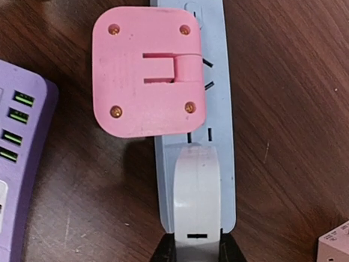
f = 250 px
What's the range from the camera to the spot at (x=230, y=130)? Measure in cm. ~14.7 cm
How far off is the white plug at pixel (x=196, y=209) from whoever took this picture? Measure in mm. ~86 mm
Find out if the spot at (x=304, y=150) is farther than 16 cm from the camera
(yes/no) Yes
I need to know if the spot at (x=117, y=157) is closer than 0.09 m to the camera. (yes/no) No
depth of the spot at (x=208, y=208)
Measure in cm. ~8.5 cm
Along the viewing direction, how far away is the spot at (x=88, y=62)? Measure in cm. ~15.4 cm
